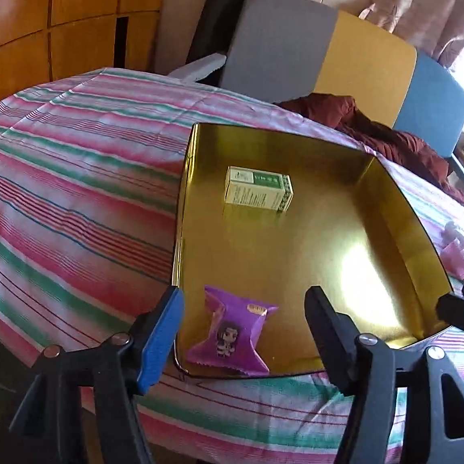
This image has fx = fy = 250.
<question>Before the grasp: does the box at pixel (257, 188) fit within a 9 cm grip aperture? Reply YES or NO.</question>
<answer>YES</answer>
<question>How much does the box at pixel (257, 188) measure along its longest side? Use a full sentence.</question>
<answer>Taking its longest dimension, the box at pixel (257, 188) measures about 7.3 cm.</answer>
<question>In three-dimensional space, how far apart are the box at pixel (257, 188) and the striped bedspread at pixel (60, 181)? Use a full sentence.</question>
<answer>A string stretched from the box at pixel (257, 188) to the striped bedspread at pixel (60, 181) would measure 24.4 cm.</answer>
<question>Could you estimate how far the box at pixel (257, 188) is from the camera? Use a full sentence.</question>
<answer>By my estimate, the box at pixel (257, 188) is 26.4 cm from the camera.</answer>
